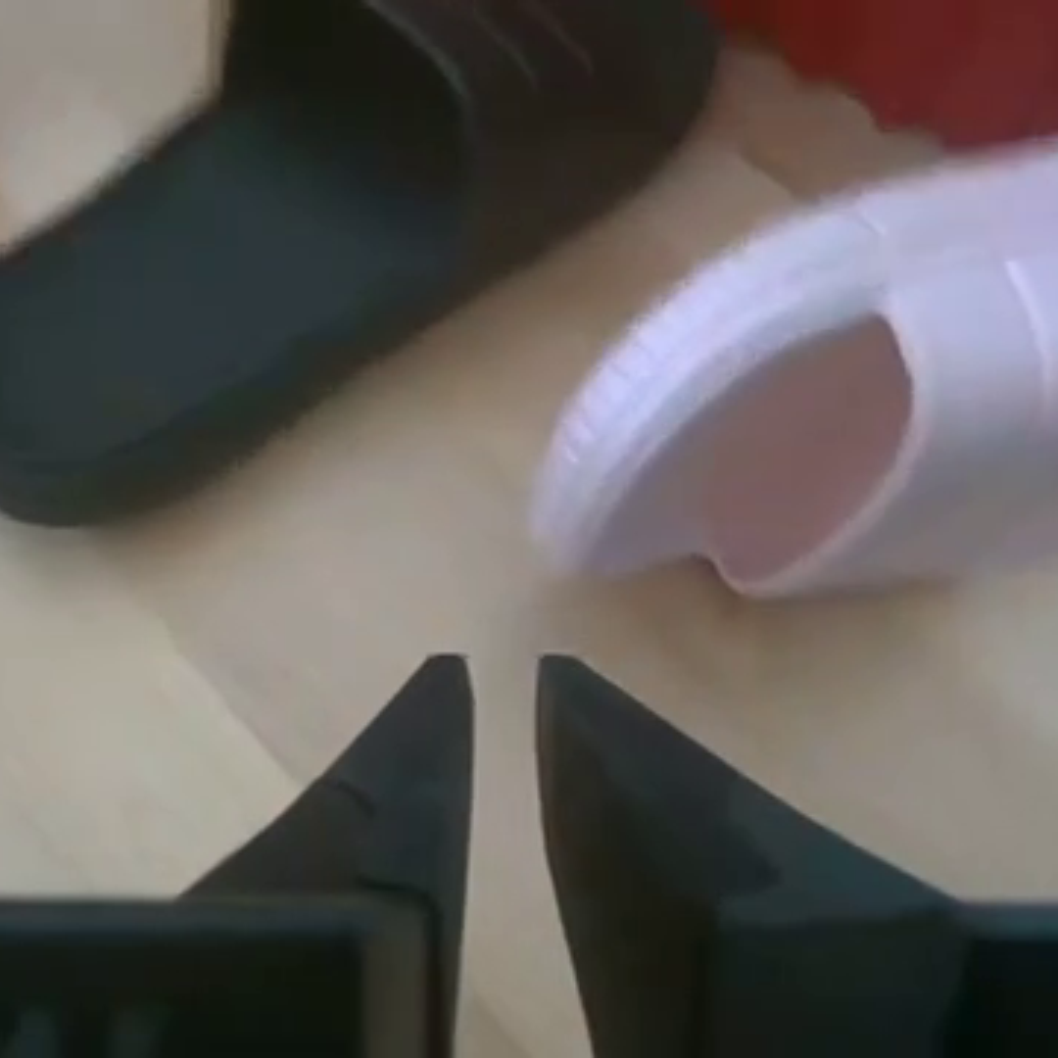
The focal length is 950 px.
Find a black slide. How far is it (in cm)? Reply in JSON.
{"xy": [421, 130], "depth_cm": 26.4}
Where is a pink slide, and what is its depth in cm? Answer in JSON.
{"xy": [959, 368], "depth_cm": 15.9}
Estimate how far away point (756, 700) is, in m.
0.24
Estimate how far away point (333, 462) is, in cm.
26.5
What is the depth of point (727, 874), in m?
0.06
